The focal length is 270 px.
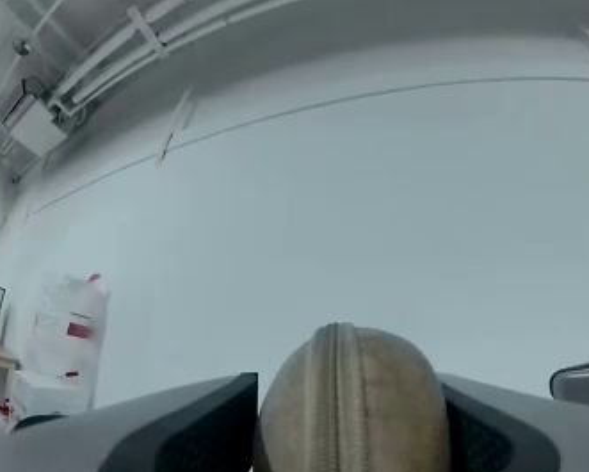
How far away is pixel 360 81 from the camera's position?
43.55 inches

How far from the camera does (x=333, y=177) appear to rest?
35.97 inches

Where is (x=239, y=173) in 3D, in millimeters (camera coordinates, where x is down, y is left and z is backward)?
(-260, 231, -1112)

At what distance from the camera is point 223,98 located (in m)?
1.51

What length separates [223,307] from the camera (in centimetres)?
85.2

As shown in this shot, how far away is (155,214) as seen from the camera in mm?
1230

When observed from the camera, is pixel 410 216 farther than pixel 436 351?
Yes

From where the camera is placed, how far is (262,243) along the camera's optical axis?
35.58 inches

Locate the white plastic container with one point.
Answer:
(73, 325)

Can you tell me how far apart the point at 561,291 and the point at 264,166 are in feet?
3.53

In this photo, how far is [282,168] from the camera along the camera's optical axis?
1.03 meters

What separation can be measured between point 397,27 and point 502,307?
1.58 meters

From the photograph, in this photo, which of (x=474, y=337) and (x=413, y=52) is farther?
(x=413, y=52)

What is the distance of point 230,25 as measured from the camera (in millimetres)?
2160

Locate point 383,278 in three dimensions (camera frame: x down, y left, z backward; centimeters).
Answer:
(11.5, -23.9, -69.1)

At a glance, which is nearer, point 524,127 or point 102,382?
point 524,127

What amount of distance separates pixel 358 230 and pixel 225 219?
0.52 metres

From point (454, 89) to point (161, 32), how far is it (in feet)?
5.40
